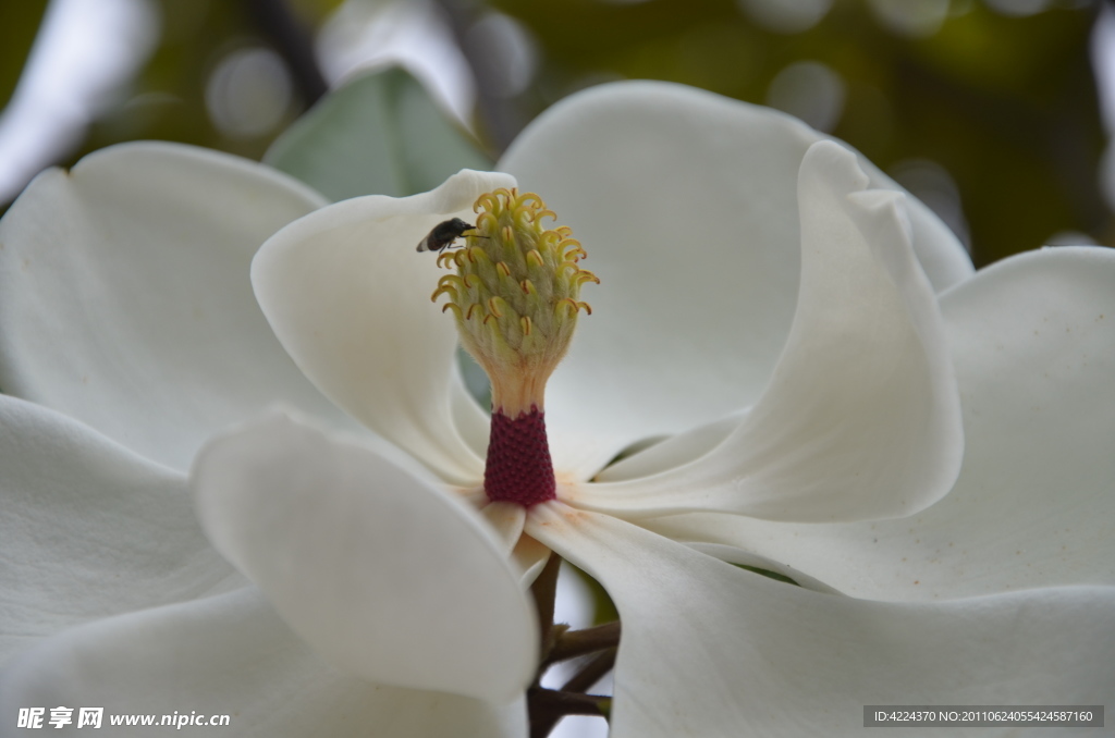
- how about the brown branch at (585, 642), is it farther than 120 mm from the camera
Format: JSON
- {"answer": true}
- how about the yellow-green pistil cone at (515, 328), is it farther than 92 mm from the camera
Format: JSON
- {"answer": true}
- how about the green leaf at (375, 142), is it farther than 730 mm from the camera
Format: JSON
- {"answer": false}
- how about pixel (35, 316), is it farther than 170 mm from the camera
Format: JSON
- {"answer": true}
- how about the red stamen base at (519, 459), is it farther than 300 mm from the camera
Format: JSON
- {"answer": false}
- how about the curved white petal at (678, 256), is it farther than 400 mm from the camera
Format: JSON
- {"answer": false}
